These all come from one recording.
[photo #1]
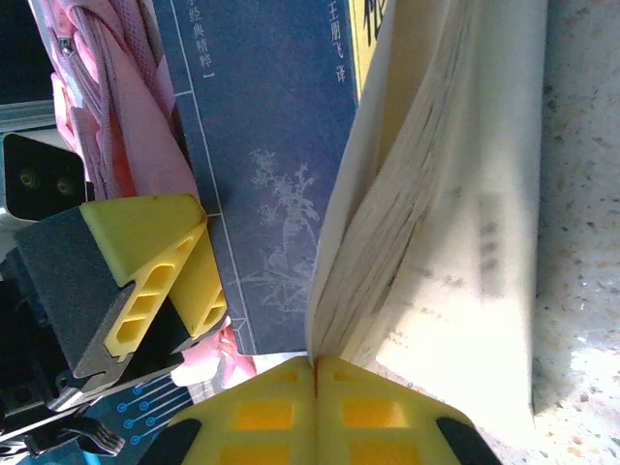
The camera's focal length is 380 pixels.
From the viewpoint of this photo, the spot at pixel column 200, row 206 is 14.5 centimeters away.
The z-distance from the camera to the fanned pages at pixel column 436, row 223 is 11.6 centimeters.
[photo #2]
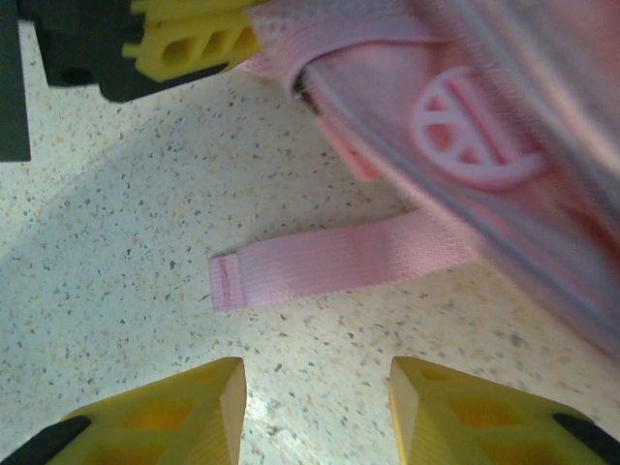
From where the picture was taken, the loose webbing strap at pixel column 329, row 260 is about 16.6 centimeters away.
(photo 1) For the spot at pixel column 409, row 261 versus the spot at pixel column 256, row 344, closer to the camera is the spot at pixel column 409, row 261.
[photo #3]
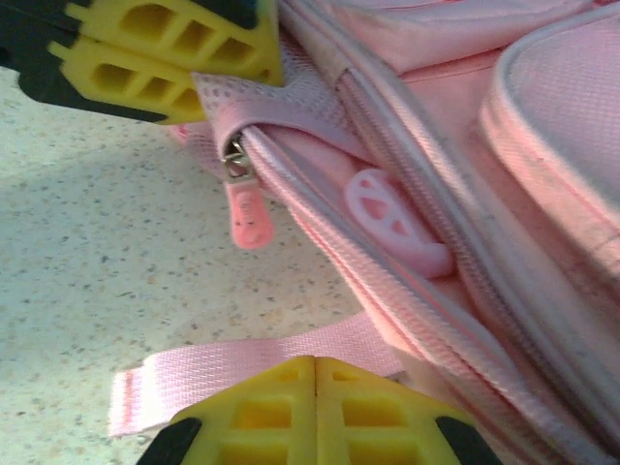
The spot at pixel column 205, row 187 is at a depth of 21.5 centimeters.
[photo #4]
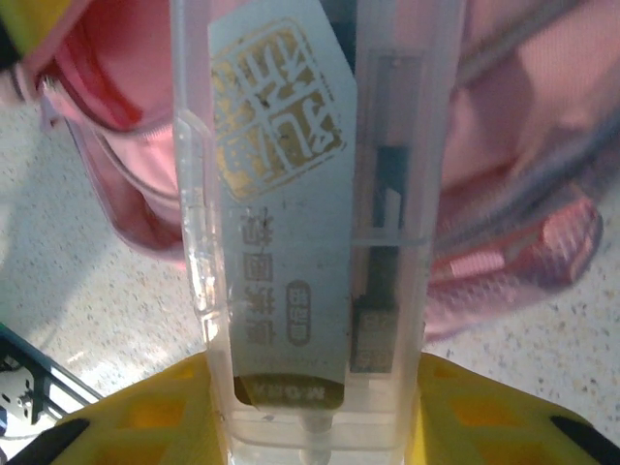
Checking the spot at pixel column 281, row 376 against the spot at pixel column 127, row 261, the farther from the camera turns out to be the spot at pixel column 127, row 261.
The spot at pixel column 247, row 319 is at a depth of 7.3 centimeters.
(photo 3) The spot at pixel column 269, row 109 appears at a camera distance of 10.4 centimeters.
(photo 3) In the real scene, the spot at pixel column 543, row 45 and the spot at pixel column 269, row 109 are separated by 9.8 centimeters, point to point.
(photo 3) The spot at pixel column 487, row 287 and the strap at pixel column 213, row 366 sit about 11.3 centimeters from each other.
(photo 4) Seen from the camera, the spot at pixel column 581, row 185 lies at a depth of 16.7 centimeters.
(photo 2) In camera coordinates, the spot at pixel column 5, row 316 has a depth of 21.5 centimeters.
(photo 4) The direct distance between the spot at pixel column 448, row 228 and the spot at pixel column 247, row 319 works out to 14.0 centimeters.
